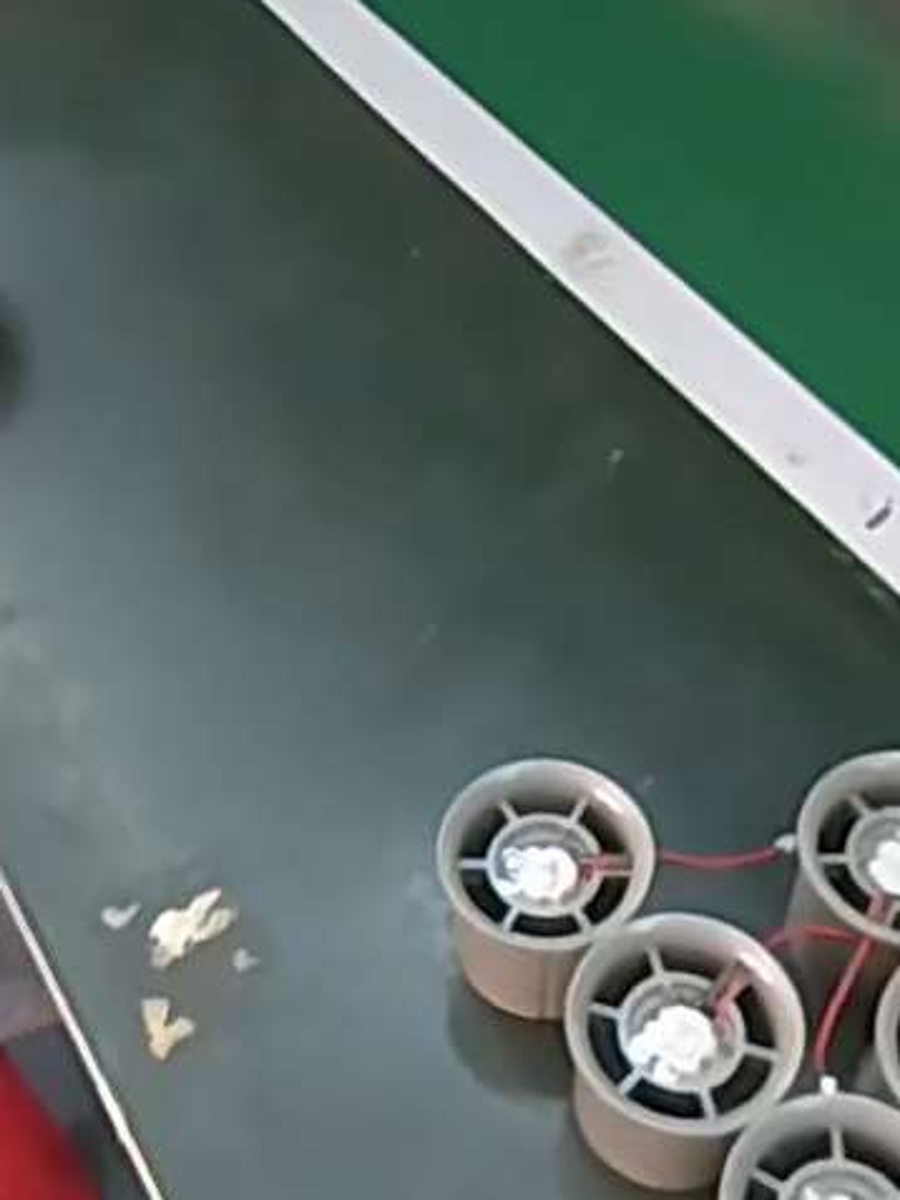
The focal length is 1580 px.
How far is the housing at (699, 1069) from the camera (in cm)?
41.5
